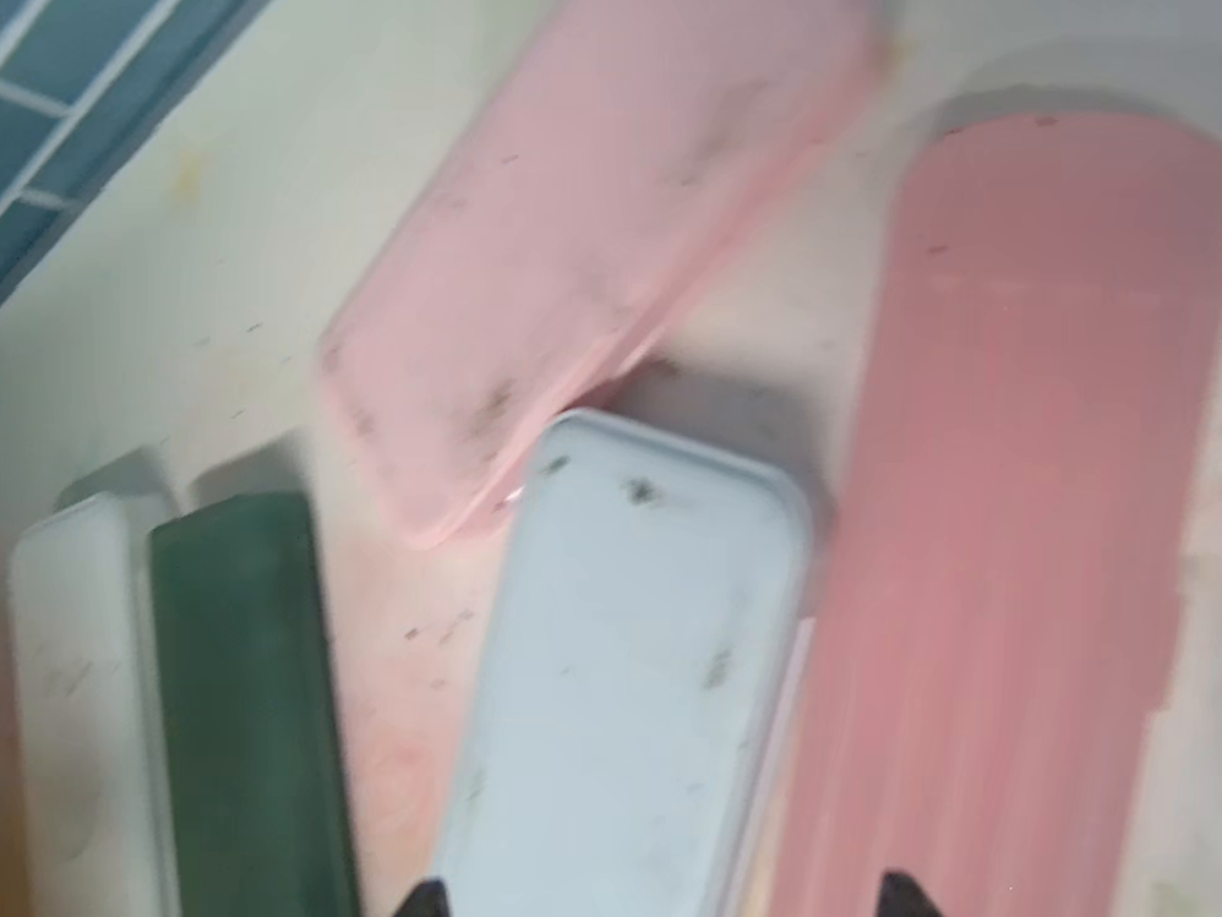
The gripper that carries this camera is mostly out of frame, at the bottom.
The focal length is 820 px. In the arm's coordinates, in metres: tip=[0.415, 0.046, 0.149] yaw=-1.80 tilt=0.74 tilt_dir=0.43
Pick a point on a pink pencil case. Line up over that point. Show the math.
Pink pencil case: pixel (699, 64)
Where the gripper would land: (900, 697)
Gap right in the image ≈ -0.043 m
Gap up in the image ≈ 0.157 m
Image right, in the arm's axes = (cos(yaw), sin(yaw)) = (cos(-1.80), sin(-1.80)) = (-0.227, -0.974)
Image up, in the arm's axes = (-sin(yaw), cos(yaw)) = (0.974, -0.227)
Move = gap right × image right + gap up × image up = -0.043 × (-0.227, -0.974) + 0.157 × (0.974, -0.227) = (0.163, 0.006) m
Target = tip + move = (0.415, 0.046) + (0.163, 0.006) = (0.578, 0.052) m
Length of the move = √(0.163² + 0.006²) = 0.163 m
Already lined up (within 0.02 m)? 0.163 ≥ 0.02, so no
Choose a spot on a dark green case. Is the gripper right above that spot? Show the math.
Dark green case: pixel (234, 574)
Where the gripper would land: (900, 697)
Gap right in the image ≈ -0.235 m
Gap up in the image ≈ 0.022 m
Image right, in the arm's axes = (cos(yaw), sin(yaw)) = (cos(-1.80), sin(-1.80)) = (-0.227, -0.974)
Image up, in the arm's axes = (-sin(yaw), cos(yaw)) = (0.974, -0.227)
Move = gap right × image right + gap up × image up = -0.235 × (-0.227, -0.974) + 0.022 × (0.974, -0.227) = (0.075, 0.224) m
Target = tip + move = (0.415, 0.046) + (0.075, 0.224) = (0.490, 0.270) m
Length of the move = √(0.075² + 0.224²) = 0.236 m
Lined up (within 0.02 m)? 0.236 ≥ 0.02, so no
